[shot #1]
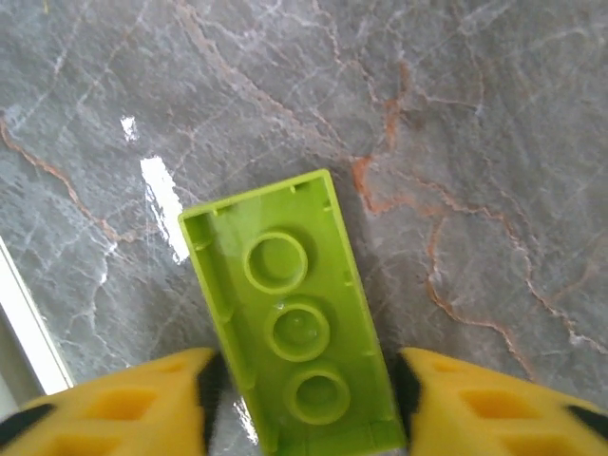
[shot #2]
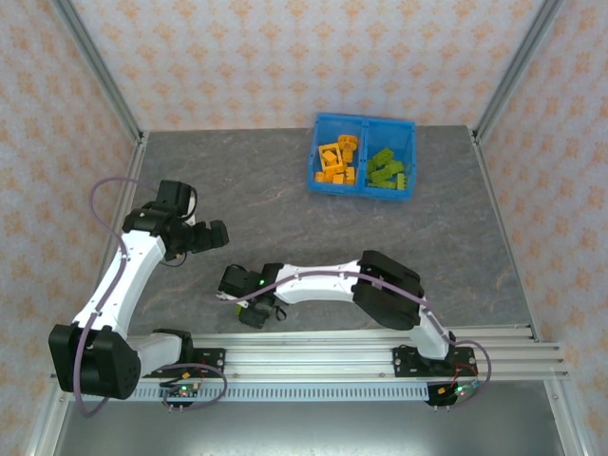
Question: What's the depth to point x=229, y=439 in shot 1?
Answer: 9.8 centimetres

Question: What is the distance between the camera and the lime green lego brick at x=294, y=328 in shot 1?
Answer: 8.5 centimetres

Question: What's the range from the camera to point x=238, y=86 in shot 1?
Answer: 8.4 centimetres

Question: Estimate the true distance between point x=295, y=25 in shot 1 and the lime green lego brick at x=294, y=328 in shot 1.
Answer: 6.8 centimetres

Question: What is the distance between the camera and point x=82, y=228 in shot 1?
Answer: 8.9 centimetres

